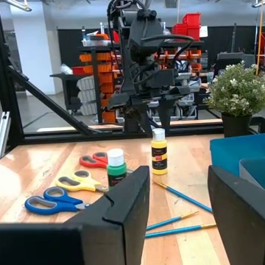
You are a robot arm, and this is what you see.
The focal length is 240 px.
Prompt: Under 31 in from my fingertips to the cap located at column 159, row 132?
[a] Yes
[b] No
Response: a

